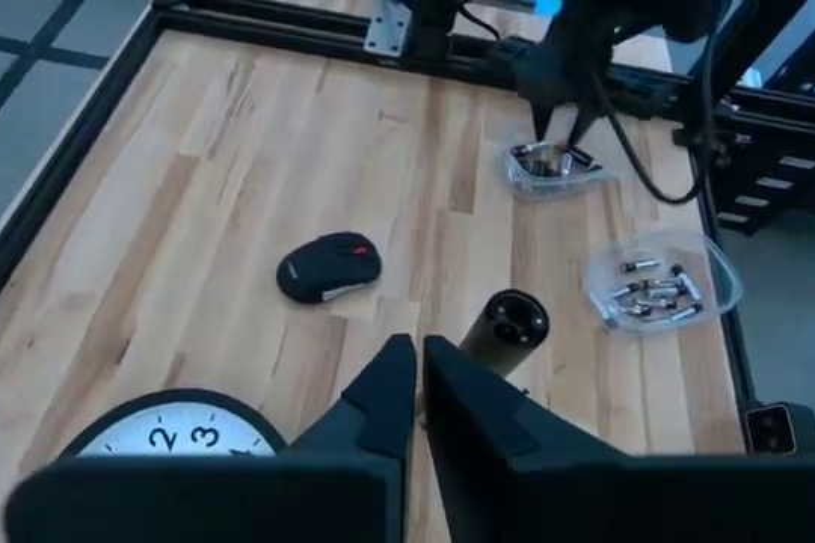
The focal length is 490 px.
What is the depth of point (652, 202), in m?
0.626
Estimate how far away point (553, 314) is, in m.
0.527
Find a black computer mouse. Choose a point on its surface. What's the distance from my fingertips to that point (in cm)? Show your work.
Where the fingertips would meet: pixel (421, 362), depth ≈ 11.0 cm
Black computer mouse: pixel (334, 264), depth ≈ 49.4 cm
Forward = object depth − fingertip depth = 49.4 − 11.0 = 38.4 cm
Right of the fingertips ≈ -5.2 cm
Down from the fingertips ≈ -3.1 cm
Total distance = √(forward² + right² + down²) = √(38.4² + (-5.2)² + (-3.1)²) = 38.9 cm
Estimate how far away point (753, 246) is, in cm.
172.4
